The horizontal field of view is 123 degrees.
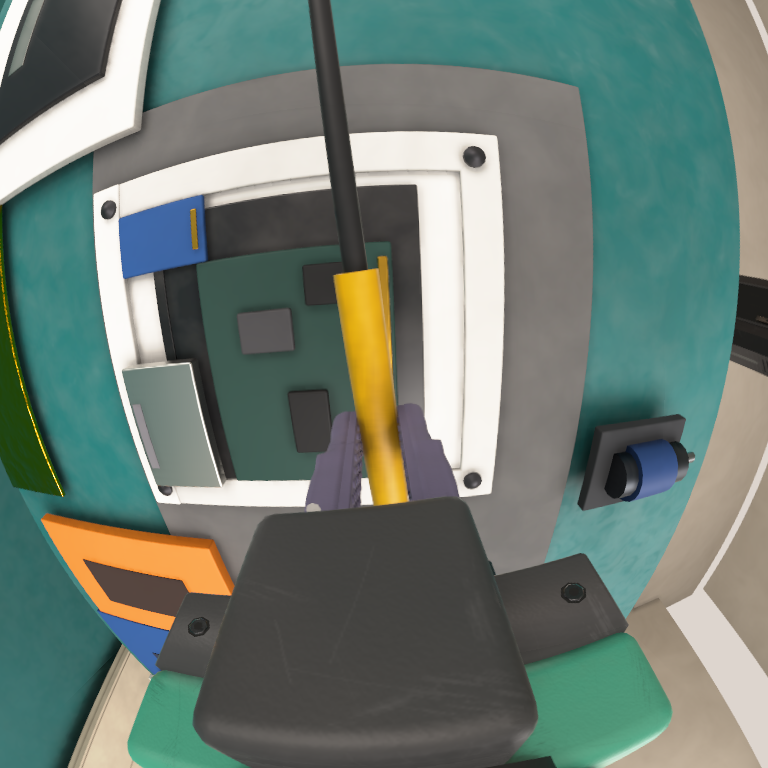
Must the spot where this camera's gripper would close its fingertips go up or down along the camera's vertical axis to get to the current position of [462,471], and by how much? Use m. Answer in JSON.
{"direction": "down", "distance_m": 0.054}

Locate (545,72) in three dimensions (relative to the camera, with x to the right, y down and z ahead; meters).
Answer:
(0.138, -0.267, 0.201)

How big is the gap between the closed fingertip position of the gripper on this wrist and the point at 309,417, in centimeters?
10.3

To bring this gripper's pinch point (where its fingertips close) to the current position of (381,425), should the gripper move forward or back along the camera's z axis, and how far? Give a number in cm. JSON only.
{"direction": "back", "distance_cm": 1.9}

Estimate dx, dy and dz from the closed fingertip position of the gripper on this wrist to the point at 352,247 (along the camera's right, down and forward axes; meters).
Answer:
(-0.010, -0.071, -0.039)

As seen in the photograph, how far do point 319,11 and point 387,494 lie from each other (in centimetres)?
22.4

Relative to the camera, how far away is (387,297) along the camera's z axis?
0.233m

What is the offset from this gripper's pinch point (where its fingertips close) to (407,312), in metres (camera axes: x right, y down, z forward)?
(0.018, -0.068, 0.076)

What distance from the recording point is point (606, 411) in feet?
1.004

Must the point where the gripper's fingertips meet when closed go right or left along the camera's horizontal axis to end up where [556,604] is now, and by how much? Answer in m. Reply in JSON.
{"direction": "right", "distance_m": 0.031}

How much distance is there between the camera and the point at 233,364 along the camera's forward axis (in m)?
0.247

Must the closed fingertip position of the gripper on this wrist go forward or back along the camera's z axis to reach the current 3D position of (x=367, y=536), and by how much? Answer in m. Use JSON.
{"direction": "back", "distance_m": 0.125}

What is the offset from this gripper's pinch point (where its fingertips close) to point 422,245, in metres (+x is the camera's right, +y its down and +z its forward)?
(0.029, -0.114, 0.065)

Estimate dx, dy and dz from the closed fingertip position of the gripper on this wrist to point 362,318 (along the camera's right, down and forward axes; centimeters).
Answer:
(-0.6, -4.4, -3.4)

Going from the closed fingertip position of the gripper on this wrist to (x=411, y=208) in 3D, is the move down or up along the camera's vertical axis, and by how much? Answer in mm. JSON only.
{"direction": "up", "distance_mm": 137}

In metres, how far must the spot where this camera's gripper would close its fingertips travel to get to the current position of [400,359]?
0.095

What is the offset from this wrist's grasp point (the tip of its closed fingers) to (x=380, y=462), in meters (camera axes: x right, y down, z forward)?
(0.001, 0.016, -0.012)

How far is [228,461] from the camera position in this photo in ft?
0.912
